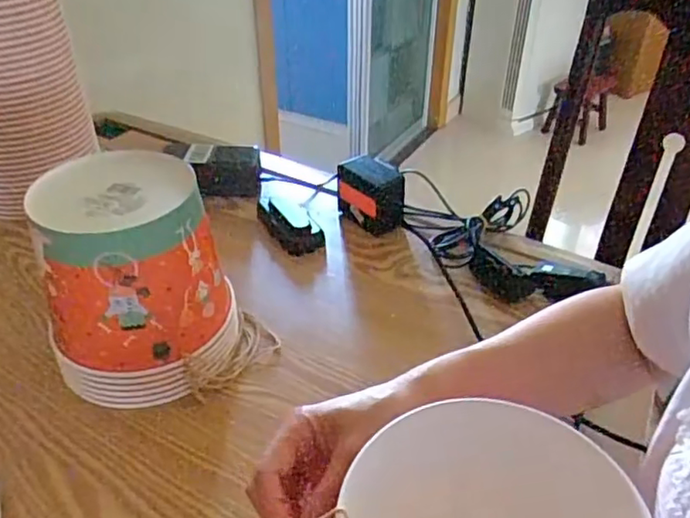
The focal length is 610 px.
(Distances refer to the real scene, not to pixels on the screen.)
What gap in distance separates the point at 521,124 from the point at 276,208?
209.4 centimetres

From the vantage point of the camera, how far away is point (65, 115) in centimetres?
88.3

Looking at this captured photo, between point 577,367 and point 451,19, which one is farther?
point 451,19

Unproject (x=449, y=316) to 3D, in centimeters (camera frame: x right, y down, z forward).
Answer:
(10.9, 6.0, 63.6)

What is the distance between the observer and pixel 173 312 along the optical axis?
19.80 inches

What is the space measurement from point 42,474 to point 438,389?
32.1cm

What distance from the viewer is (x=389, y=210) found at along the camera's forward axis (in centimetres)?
71.4

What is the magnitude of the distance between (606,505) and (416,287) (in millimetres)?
293

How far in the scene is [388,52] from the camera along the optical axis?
2.155m

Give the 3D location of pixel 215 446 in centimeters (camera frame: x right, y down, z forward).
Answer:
(-10.6, 15.3, 50.9)

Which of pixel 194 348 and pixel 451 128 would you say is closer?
pixel 194 348

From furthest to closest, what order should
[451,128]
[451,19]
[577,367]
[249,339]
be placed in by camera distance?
[451,128] → [451,19] → [249,339] → [577,367]

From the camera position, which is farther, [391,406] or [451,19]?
[451,19]

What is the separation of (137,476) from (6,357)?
0.658 ft

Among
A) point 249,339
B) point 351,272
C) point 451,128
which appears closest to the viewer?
point 249,339

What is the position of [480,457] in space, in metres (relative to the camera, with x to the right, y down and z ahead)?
(0.103, 0.150, 0.462)

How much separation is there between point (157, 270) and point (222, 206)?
296mm

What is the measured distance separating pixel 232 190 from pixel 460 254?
299 millimetres

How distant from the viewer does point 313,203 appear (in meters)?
0.792

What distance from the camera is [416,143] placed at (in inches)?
102.19

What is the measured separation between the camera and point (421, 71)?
235.2cm

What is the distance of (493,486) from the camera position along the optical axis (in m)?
0.457

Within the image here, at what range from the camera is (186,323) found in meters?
0.516
